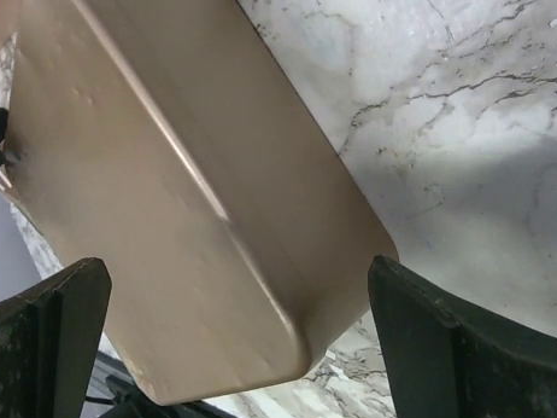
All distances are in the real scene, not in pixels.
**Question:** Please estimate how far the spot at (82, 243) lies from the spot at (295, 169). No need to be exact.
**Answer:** 135 mm

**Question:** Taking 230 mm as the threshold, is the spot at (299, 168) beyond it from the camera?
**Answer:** no

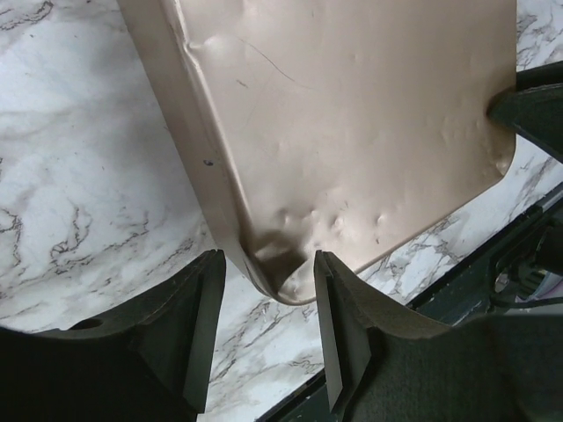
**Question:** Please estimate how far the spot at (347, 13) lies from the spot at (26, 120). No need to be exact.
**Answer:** 140 mm

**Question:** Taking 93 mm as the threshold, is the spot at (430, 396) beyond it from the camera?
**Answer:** no

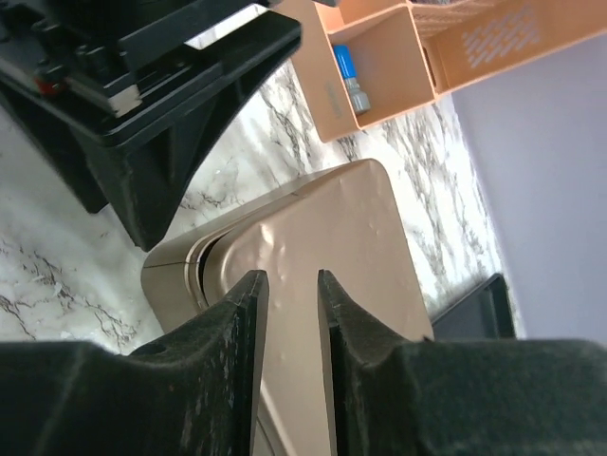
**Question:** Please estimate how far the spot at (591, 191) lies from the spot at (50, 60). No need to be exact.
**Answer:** 689 mm

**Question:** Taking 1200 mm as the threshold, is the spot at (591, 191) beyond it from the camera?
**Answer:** no

